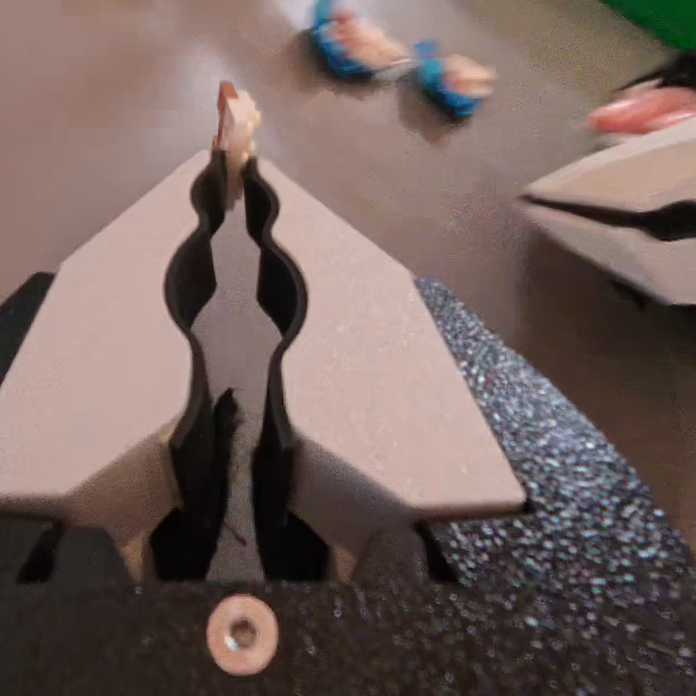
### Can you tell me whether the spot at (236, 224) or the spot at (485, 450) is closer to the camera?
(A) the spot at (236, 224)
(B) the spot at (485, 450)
(B)

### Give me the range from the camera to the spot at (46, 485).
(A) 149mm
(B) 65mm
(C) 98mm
(B)

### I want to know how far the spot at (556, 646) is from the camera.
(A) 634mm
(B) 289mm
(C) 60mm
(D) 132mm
(C)

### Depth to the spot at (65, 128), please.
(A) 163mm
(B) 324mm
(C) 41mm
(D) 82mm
(A)

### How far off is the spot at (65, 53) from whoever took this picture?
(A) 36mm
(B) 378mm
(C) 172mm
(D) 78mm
(C)

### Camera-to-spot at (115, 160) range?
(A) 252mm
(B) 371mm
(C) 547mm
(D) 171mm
(D)

